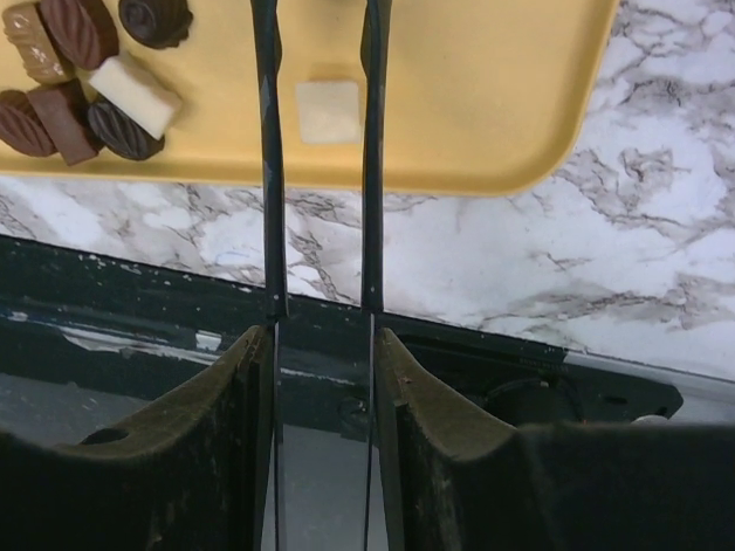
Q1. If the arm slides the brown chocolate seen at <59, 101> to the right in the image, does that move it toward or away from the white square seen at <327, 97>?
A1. toward

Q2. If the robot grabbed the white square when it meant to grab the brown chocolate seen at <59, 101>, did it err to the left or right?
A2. right

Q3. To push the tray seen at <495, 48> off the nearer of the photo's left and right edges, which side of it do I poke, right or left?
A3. left

